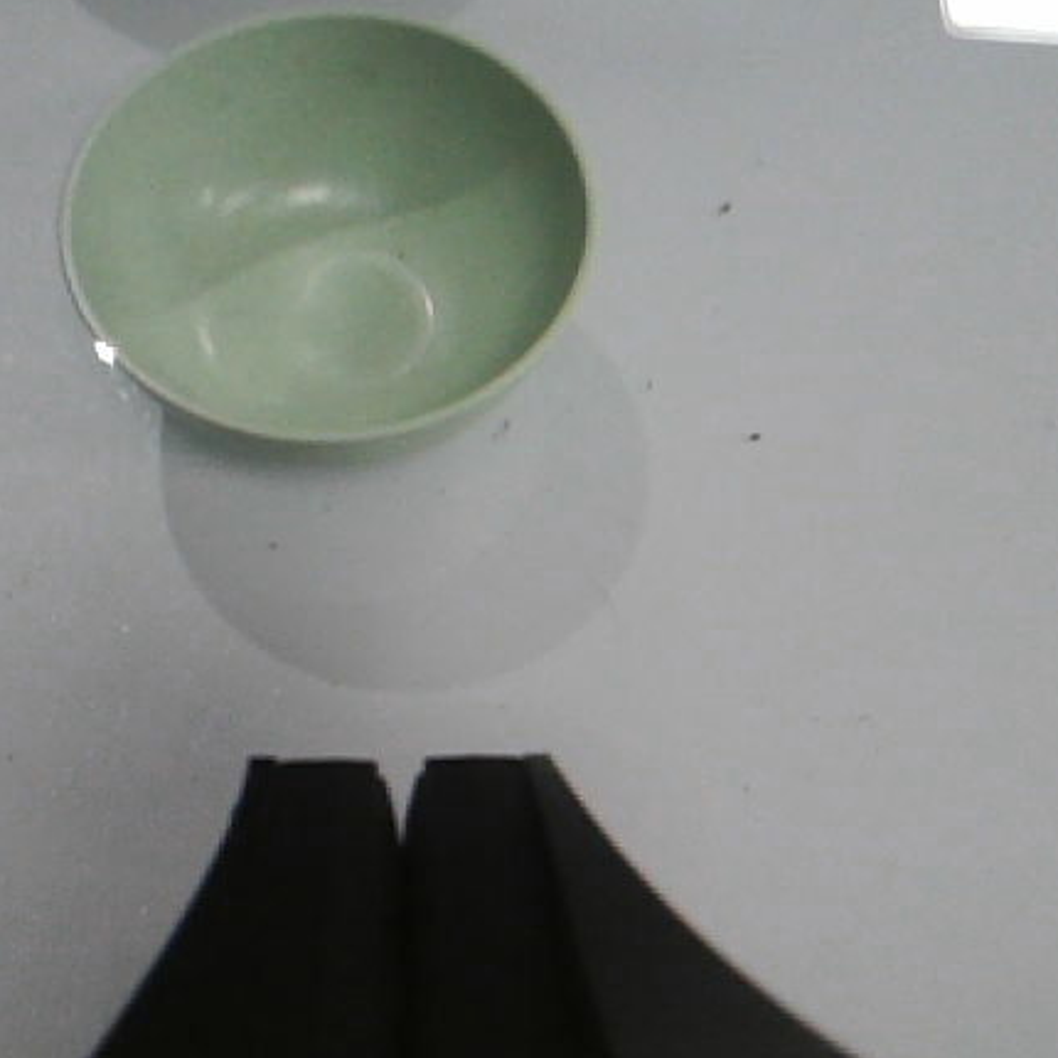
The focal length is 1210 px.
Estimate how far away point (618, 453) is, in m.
0.35
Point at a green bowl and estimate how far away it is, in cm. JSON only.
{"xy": [328, 217], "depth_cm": 38.0}
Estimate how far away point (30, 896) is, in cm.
29.7
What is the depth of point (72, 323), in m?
0.36
